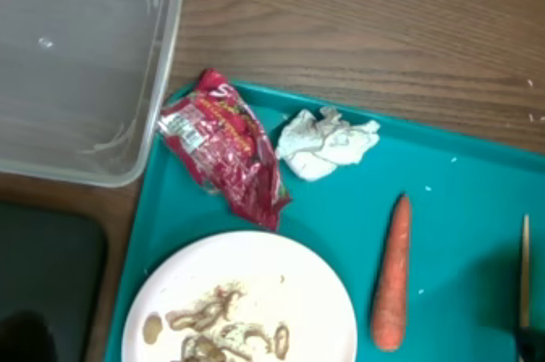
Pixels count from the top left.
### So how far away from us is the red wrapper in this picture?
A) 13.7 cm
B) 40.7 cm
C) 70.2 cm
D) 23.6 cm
B) 40.7 cm

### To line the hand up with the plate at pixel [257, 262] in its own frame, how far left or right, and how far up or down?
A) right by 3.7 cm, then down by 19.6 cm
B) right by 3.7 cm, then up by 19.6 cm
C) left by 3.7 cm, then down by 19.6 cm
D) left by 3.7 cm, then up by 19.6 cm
C) left by 3.7 cm, then down by 19.6 cm

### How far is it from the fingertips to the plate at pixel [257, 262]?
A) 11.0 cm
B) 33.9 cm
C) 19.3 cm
B) 33.9 cm

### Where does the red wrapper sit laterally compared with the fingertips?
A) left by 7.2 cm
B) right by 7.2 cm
A) left by 7.2 cm

